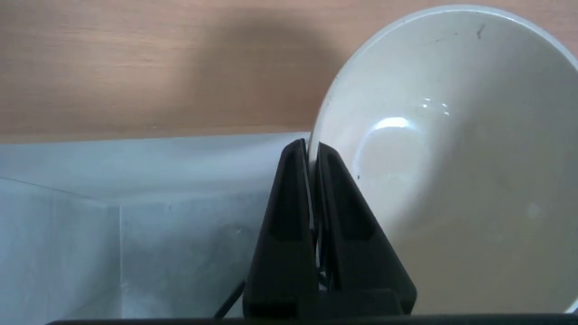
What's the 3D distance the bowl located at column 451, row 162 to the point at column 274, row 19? 14.8 cm.
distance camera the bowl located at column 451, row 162 17.8 cm.
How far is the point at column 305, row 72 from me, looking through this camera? 19.5 cm.
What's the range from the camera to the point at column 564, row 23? 29.3 cm.
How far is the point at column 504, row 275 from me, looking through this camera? 14.8 cm.
